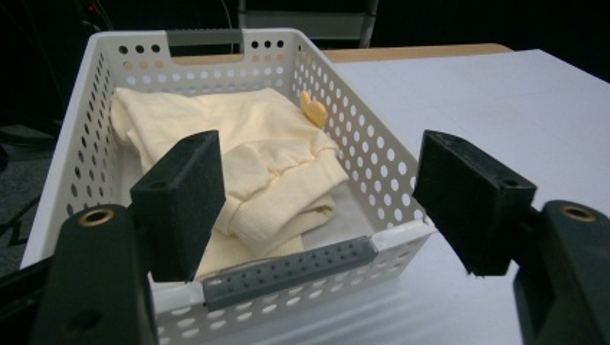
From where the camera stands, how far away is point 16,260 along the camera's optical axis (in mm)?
882

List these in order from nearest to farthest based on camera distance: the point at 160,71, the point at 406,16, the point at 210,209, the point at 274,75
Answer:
the point at 210,209
the point at 160,71
the point at 274,75
the point at 406,16

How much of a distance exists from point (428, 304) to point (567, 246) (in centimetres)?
17.8

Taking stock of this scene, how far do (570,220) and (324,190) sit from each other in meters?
0.16

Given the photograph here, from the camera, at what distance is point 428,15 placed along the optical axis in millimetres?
1606

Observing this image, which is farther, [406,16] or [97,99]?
[406,16]

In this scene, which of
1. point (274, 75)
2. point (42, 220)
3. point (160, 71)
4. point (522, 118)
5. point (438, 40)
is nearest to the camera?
point (42, 220)

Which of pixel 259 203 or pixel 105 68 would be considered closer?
pixel 259 203

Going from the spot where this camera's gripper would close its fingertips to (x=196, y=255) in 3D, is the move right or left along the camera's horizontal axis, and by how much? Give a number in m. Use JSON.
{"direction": "left", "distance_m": 0.034}

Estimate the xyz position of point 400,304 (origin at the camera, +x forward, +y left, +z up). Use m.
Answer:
(0.215, -0.066, -0.091)

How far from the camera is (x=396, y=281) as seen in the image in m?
0.23

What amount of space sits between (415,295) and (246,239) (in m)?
0.13

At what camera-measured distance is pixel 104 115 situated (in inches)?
10.01

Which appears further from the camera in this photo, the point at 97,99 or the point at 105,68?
the point at 105,68

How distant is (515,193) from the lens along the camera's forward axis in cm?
7.3

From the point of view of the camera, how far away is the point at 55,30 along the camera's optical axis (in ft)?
3.62

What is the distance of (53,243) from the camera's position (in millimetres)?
138

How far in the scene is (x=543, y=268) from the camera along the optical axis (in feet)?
0.21

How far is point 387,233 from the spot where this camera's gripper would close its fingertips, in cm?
6.8

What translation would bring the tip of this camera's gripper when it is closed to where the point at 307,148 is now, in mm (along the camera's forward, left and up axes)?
(139, 3, 14)

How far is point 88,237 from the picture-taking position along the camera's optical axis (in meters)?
0.06

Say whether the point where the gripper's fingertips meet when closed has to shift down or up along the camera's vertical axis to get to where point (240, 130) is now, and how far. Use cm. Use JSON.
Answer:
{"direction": "up", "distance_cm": 3.5}

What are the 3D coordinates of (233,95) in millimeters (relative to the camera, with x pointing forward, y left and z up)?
(332, 76, 82)

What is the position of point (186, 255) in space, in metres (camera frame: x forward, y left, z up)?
(0.078, 0.030, -0.021)

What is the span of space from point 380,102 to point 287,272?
339mm

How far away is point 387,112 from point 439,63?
229 millimetres

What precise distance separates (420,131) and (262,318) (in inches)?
11.35
